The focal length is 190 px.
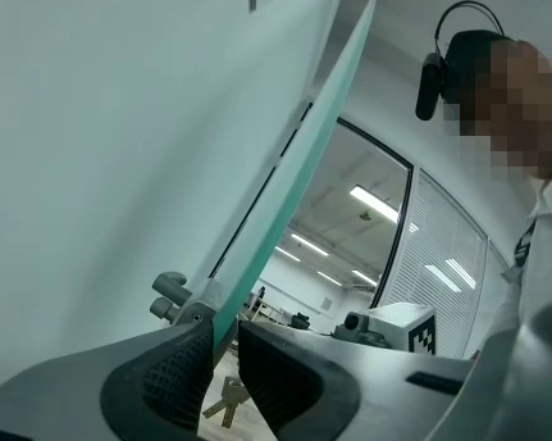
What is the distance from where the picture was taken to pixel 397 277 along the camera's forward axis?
1127 millimetres

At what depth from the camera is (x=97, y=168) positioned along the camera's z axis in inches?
5.07

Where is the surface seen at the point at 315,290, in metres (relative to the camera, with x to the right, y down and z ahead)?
(1.028, 1.708, 4.746)

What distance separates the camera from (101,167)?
13.2cm

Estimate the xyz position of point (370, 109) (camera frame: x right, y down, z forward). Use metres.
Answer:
(0.731, -0.807, 1.343)

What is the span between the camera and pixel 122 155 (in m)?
0.152

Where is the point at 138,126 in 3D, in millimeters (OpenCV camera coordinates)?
(-135, -102, 156)

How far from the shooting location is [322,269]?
4802mm

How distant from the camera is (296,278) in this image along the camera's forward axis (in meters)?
4.675

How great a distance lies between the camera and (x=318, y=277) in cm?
480.0

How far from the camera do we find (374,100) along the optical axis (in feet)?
4.447

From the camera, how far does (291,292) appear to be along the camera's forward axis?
459.9 cm
